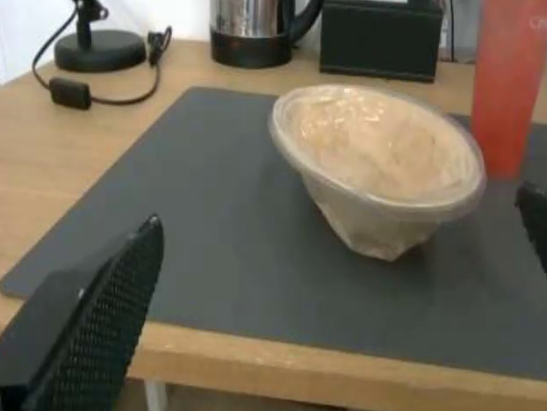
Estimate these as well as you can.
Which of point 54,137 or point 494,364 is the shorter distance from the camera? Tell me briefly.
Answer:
It's point 494,364.
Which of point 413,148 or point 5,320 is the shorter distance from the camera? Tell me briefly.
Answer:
It's point 5,320.
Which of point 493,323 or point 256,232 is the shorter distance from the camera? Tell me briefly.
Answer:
It's point 493,323.
